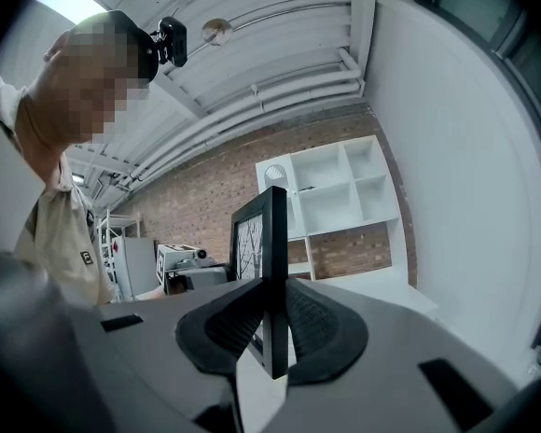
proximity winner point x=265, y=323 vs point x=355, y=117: Point x=265, y=323.
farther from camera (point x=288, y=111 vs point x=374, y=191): Point x=288, y=111.
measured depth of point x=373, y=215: 107.0 cm.
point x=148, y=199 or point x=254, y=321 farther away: Point x=148, y=199.
